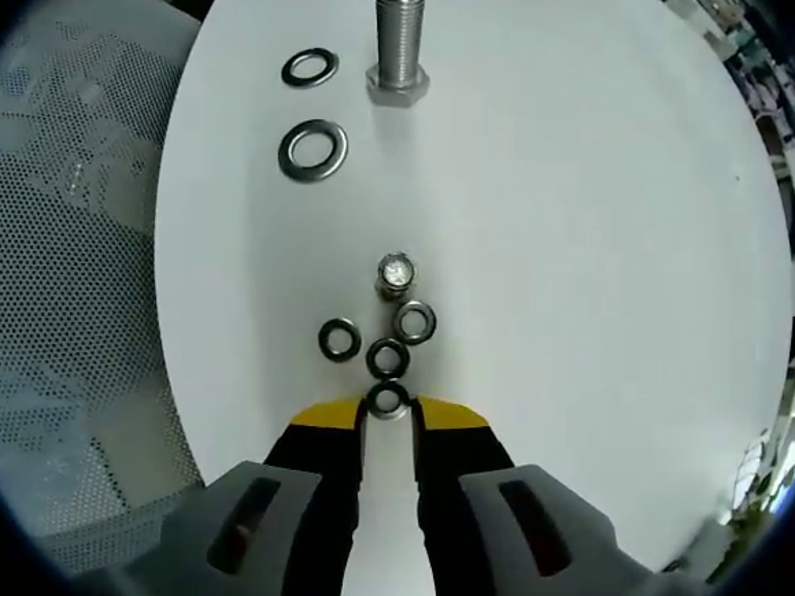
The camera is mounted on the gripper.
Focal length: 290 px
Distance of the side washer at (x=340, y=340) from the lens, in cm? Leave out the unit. 12.9
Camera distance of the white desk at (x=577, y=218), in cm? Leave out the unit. 13.1
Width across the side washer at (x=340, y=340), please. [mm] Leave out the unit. 20
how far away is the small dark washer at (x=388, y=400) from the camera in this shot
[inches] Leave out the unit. 4.9
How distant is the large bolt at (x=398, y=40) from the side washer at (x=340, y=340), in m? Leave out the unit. 0.138
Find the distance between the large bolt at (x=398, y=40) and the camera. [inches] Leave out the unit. 3.8
